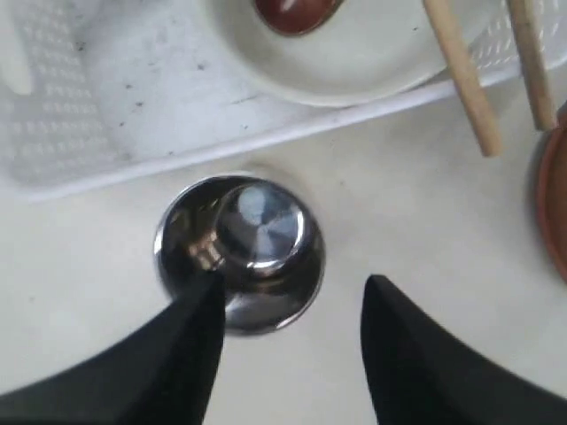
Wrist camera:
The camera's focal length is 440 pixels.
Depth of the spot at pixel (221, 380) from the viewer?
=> Depth: 26.0 cm.
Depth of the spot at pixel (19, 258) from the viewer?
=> Depth: 25.4 cm.
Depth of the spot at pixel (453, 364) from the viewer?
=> Depth: 7.4 cm.
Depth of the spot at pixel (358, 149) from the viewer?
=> Depth: 23.9 cm.
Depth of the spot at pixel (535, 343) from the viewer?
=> Depth: 24.9 cm.
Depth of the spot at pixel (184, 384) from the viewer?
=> Depth: 8.1 cm.
